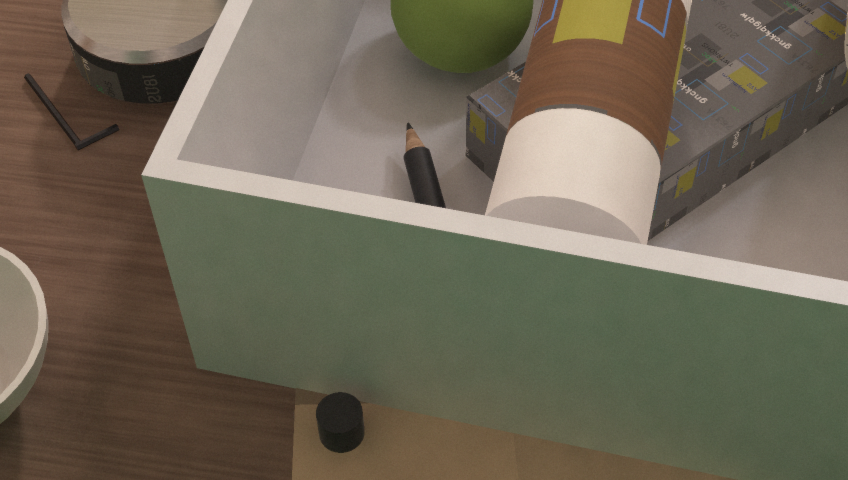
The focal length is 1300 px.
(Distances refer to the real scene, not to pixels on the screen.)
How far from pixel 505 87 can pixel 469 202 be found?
0.173 feet

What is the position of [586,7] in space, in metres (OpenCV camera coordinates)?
(0.062, -0.089, 0.500)

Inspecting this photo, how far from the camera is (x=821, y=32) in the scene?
57.7 centimetres

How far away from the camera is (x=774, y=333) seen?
1.361 ft

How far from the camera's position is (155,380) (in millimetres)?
523

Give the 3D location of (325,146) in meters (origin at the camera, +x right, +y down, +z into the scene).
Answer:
(-0.045, -0.043, 0.594)

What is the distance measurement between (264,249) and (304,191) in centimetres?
3.3

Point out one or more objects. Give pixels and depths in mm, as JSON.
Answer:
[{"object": "hex key", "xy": [62, 121], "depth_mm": 606}]

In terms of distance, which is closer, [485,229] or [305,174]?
[485,229]

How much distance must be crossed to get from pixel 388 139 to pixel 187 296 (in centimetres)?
14.9

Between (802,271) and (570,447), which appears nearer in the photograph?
(570,447)

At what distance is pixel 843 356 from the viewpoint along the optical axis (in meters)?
0.416

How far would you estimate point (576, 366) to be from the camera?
1.502 ft

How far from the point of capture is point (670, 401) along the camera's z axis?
18.13 inches

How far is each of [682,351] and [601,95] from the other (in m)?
0.101

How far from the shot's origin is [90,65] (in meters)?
0.602

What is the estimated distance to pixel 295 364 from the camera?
505 millimetres

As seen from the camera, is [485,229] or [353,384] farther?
[353,384]
